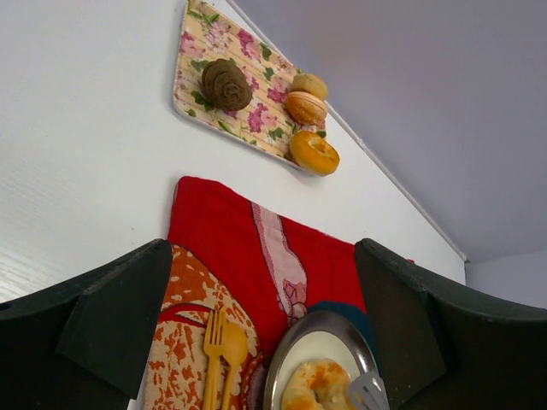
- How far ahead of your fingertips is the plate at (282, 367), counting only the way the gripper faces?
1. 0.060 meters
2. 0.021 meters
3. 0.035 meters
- 2.
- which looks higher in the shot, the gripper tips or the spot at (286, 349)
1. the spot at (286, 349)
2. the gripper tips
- 2.
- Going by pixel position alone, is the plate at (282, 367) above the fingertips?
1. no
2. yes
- 1.
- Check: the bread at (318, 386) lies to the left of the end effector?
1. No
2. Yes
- 1.
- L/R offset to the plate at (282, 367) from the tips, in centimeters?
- right 1.4 centimeters
